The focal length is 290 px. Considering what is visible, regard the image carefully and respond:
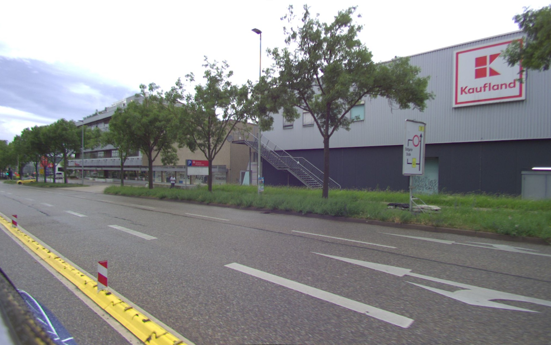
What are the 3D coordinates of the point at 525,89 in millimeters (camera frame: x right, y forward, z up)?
(16173, 18185, 5075)

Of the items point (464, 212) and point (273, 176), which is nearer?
point (464, 212)

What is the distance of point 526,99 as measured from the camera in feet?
60.1

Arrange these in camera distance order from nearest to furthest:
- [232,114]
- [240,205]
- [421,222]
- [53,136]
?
[421,222], [240,205], [232,114], [53,136]

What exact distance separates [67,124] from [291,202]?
48993 mm

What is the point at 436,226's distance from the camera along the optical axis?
862 cm

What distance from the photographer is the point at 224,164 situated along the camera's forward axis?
42.8m

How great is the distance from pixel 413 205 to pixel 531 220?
3.91 metres

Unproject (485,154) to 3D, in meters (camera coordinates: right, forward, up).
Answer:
(14.87, 19.89, 1.12)

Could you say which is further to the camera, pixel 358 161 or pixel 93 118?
pixel 93 118

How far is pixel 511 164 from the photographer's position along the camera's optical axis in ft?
62.2

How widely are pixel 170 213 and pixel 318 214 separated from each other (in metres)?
6.08

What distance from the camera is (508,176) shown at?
19.1m

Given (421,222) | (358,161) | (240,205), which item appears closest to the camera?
(421,222)

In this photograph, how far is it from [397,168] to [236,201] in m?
15.0

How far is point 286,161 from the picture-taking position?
92.5 ft

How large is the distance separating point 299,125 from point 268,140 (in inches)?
177

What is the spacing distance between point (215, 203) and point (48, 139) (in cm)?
4402

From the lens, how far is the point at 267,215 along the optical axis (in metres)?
11.6

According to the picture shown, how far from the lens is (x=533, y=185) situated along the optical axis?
1822 cm

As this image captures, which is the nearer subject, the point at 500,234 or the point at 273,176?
the point at 500,234

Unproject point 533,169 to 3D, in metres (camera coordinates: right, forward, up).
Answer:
(16.73, 18.24, 0.13)

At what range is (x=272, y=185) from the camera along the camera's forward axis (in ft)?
81.8
